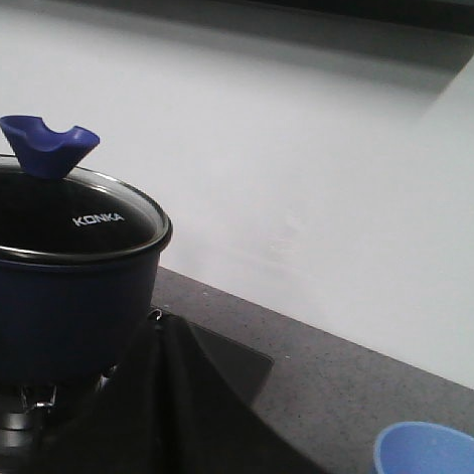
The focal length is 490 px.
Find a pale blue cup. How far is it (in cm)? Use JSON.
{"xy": [431, 448], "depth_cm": 24.9}
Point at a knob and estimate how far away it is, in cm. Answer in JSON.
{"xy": [48, 143], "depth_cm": 30.0}
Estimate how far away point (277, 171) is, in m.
0.529
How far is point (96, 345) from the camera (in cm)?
28.3
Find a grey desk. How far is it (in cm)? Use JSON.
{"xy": [344, 382], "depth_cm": 45.6}
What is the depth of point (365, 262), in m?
0.513
